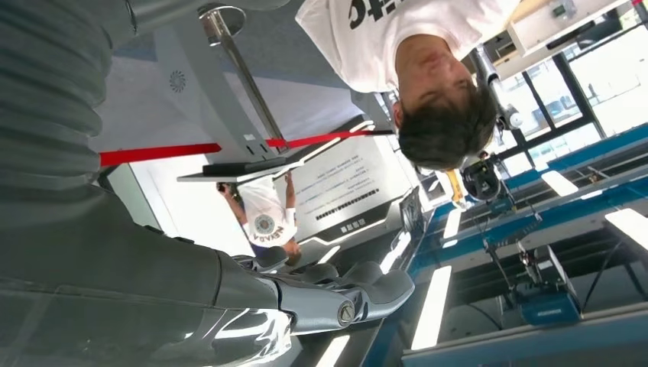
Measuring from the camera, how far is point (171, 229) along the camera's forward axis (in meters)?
3.334

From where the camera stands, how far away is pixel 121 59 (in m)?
1.971

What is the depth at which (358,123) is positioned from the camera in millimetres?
7720
